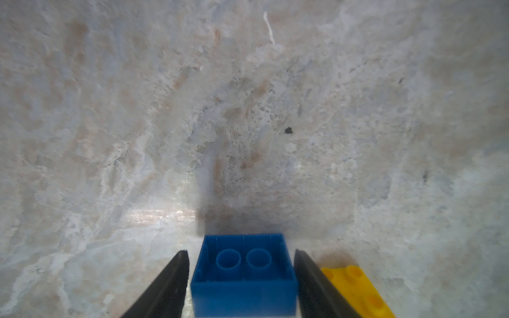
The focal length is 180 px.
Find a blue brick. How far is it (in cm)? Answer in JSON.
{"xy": [244, 281], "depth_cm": 8.3}
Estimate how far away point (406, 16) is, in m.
0.078
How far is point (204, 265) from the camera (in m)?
0.091
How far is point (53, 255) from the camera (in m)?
0.115
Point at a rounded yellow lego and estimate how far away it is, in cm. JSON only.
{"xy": [349, 279], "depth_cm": 10.1}
